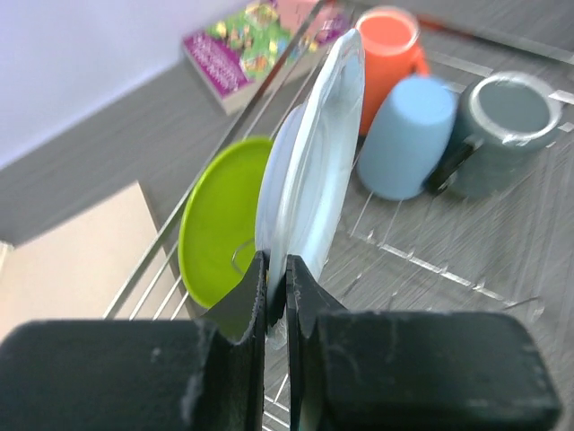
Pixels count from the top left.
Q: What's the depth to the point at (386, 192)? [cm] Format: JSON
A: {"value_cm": 35.6}
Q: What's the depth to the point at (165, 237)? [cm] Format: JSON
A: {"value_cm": 27.1}
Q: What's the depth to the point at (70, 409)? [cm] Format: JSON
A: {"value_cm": 2.9}
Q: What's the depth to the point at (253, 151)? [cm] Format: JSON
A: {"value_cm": 28.3}
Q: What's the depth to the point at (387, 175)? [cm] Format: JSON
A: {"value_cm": 33.3}
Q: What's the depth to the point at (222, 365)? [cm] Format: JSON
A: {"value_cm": 4.2}
